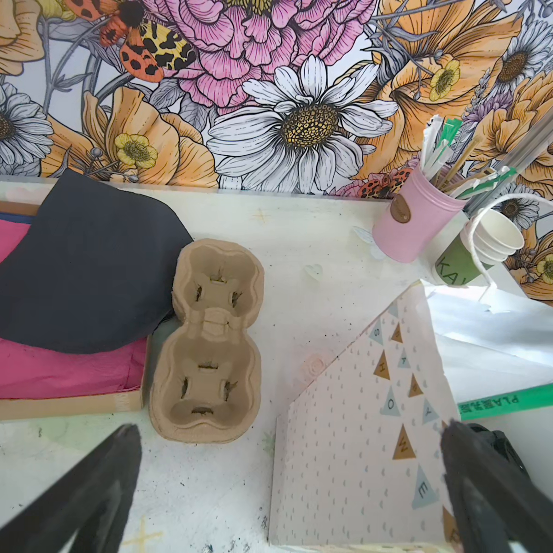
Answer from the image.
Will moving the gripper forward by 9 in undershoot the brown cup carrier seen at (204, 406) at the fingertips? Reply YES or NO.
NO.
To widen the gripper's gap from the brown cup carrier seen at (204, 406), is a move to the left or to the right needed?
Right.
